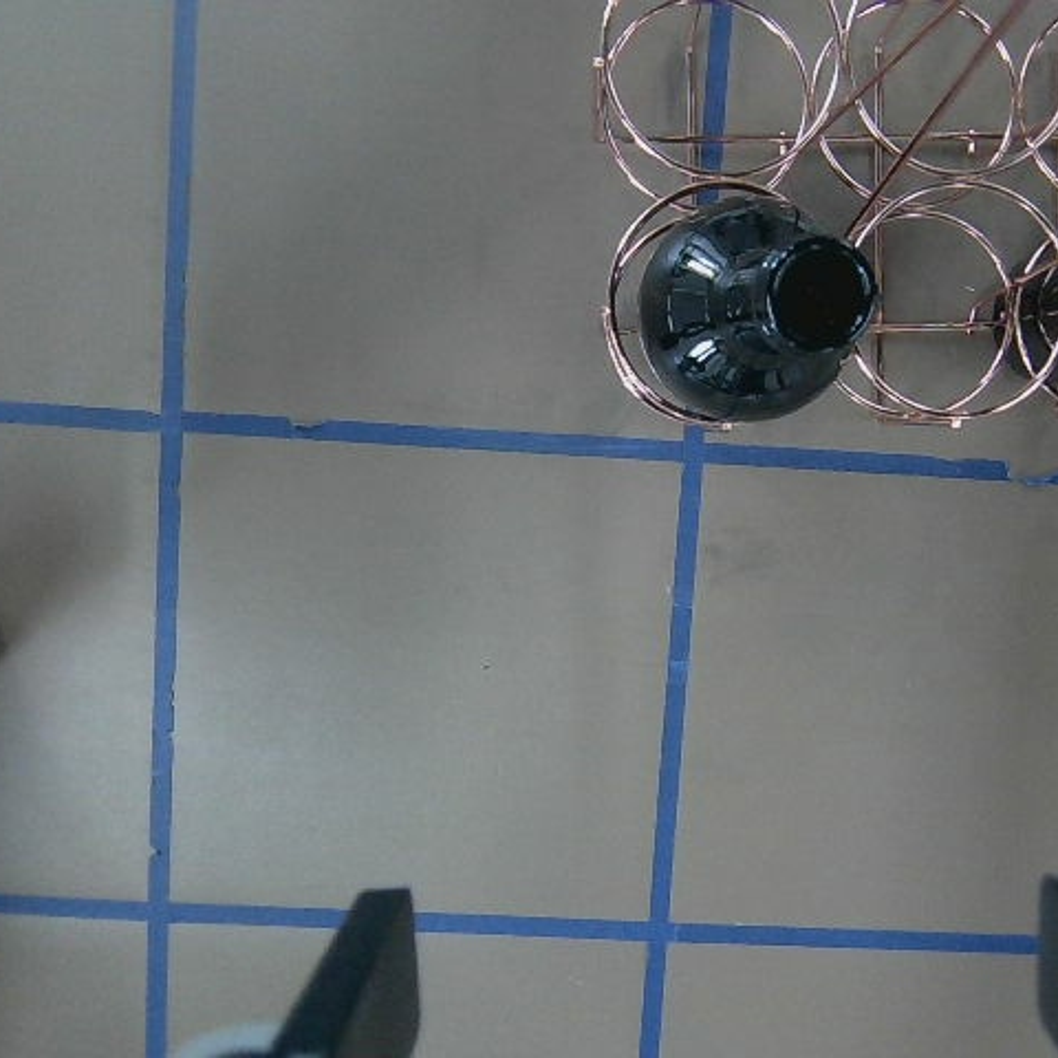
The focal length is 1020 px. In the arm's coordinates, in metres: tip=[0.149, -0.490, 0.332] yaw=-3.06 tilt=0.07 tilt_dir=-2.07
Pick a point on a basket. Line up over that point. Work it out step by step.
Basket: at (924, 135)
Going straight down, the gripper lands at: (646, 623)
Offset right in the picture ≈ 0.132 m
Offset up in the picture ≈ 0.225 m
Picture right, in the arm's axes = (cos(yaw), sin(yaw)) = (cos(-3.06), sin(-3.06)) = (-0.997, -0.082)
Picture up, in the arm's axes = (-sin(yaw), cos(yaw)) = (0.082, -0.997)
Move = offset right × picture right + offset up × picture up = 0.132 × (-0.997, -0.082) + 0.225 × (0.082, -0.997) = (-0.113, -0.235) m
New position = tip + move = (0.149, -0.490) + (-0.113, -0.235) = (0.036, -0.725) m
Distance to move = √((-0.113)² + (-0.235)²) = 0.261 m
Lined up already (within 0.02 m)? 0.261 ≥ 0.02, so no
